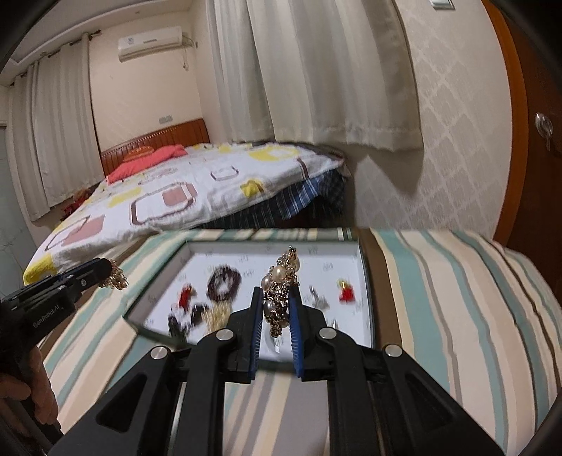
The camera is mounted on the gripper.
Prompt: What depth would a depth sensor at the camera report for the red trinket at (185, 294)? Answer "can't see it" if you can't see it.
Response: I'd say 31.0 centimetres.

Prompt: scale visible?
Response: nope

Prompt: What is the true 3D distance from pixel (429, 121) to pixel (345, 133)?
Response: 37.0 centimetres or so.

